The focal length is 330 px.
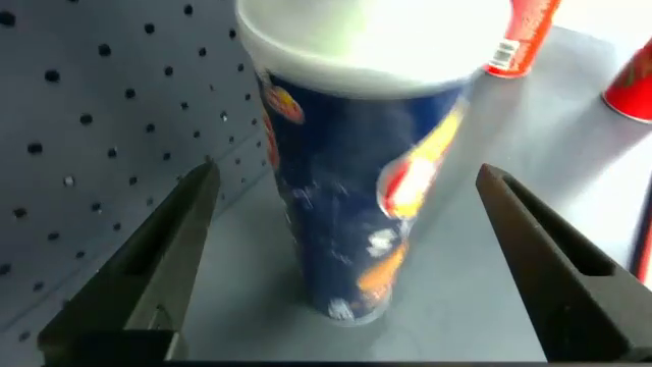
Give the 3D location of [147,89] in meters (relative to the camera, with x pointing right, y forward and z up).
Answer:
(-0.101, 0.189, 0.057)

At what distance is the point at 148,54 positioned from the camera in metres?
0.180

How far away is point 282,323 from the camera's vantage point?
9.37 inches

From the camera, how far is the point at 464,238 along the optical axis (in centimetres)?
27.3

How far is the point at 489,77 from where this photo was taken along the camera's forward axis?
0.412 meters

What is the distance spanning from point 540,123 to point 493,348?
25.1 cm

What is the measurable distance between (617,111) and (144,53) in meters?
0.453

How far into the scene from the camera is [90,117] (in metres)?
0.173

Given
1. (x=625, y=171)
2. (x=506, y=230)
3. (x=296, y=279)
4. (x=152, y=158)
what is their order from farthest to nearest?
(x=625, y=171), (x=296, y=279), (x=152, y=158), (x=506, y=230)

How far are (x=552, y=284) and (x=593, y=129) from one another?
1.150 feet

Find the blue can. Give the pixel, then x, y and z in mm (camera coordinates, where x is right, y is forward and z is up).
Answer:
[368, 184], at (14, 111, 2)

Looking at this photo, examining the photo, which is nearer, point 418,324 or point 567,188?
point 418,324

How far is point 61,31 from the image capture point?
0.150m

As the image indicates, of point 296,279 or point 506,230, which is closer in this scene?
point 506,230

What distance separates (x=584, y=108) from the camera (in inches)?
14.48

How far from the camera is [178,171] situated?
235mm

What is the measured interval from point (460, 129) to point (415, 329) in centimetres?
21.8

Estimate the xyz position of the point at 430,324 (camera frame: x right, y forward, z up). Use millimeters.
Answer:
(73, 233, -95)
